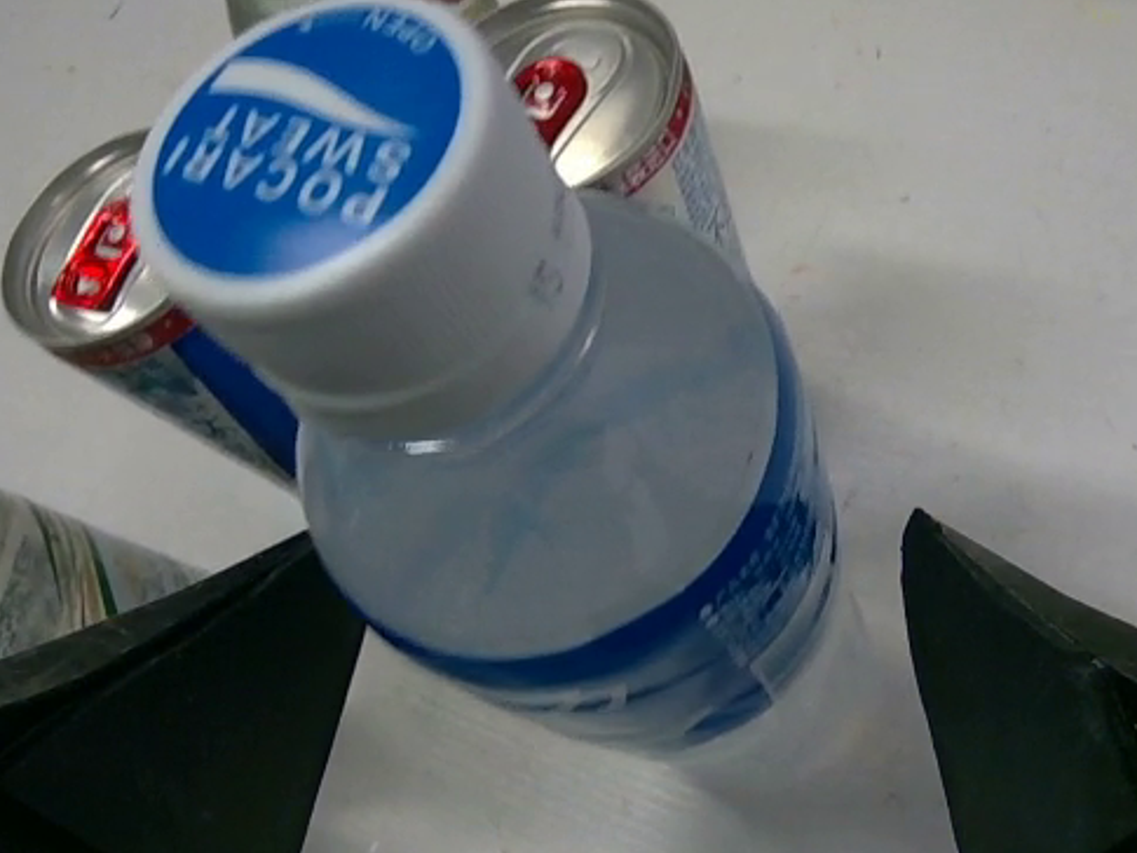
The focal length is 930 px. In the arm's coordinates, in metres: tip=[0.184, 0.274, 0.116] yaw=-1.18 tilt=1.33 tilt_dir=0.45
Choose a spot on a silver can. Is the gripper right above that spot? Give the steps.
Silver can: pixel (3, 572)
Where the gripper would land: (633, 540)
Gap right in the picture ~ -0.136 m
Gap up in the picture ~ 0.005 m, ignoring height (the point only appears below the landing spot because of the viewpoint)
Picture right, in the arm's axes = (cos(yaw), sin(yaw)) = (cos(-1.18), sin(-1.18)) = (0.381, -0.925)
Picture up, in the arm's axes = (-sin(yaw), cos(yaw)) = (0.925, 0.381)
Move = gap right * picture right + gap up * picture up = -0.136 * (0.381, -0.925) + 0.005 * (0.925, 0.381) = (-0.047, 0.128) m
New position = tip + move = (0.184, 0.274) + (-0.047, 0.128) = (0.137, 0.402) m
Length of the move = sqrt((-0.047)**2 + 0.128**2) = 0.136 m
Lined up (within 0.02 m)? 0.136 >= 0.02, so no
